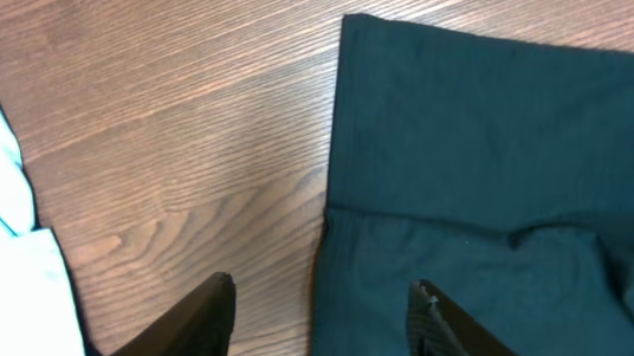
1. How big a vertical shift, in the gripper's frame, aims the gripper at the garment at (11, 322)? Round it. Reply in plain English.
19 centimetres down.
2. Which direction, left or right, aligns the end effector with the dark fabric at (516, 179)? Reply in plain English.
Pretty sure it's right.
3. Is the garment at (11, 322) leftwards compared to the claw?
yes
4. What's the range from the camera to the garment at (11, 322)? Round it. Reply in plain English.
About 31 centimetres from the camera.
5. If the hand keeps moving straight where it points, how far until the fingertips are level with the dark fabric at (516, 179)? Round it. Reply in plain English.
The dark fabric at (516, 179) is 22 centimetres ahead.
